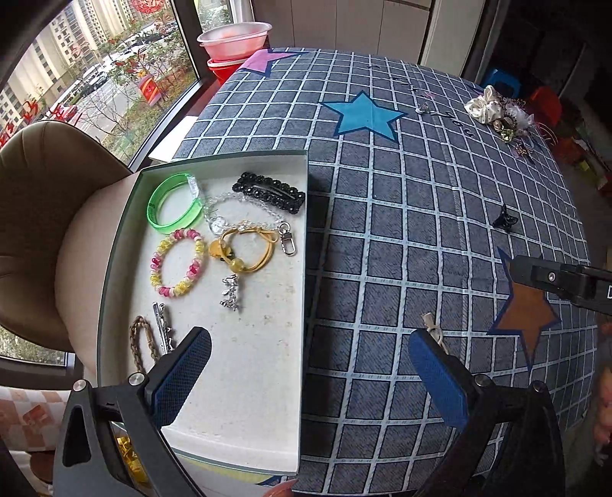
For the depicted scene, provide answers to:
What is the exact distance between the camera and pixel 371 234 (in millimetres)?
224

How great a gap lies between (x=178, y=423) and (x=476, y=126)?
1.975 feet

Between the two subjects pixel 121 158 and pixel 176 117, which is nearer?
pixel 121 158

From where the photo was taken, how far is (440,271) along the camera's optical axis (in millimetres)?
210

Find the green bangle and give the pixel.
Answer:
(174, 203)

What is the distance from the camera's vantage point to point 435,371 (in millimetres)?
77

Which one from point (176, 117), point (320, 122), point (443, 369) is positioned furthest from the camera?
point (176, 117)

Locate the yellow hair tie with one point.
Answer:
(245, 249)

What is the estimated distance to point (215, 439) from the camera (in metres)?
0.16

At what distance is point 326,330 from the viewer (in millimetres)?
197

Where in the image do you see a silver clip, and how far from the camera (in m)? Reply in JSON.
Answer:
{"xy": [163, 327], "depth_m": 0.188}

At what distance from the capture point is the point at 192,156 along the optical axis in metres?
0.27

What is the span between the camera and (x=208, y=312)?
0.20 metres

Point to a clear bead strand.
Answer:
(230, 207)

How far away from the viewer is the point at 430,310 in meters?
0.20

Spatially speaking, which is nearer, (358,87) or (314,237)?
(314,237)

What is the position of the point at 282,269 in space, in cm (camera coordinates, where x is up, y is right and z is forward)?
(-0.7, -2.4, 21.3)

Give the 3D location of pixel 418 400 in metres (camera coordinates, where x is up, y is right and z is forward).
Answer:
(-0.126, 0.100, 0.171)

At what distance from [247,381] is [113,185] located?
0.60 m

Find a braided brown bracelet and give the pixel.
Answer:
[144, 340]

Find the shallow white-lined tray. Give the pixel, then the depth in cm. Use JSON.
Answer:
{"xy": [249, 363], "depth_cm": 18.5}

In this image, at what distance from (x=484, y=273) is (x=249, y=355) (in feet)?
0.83

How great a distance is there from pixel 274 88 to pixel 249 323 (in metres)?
0.37
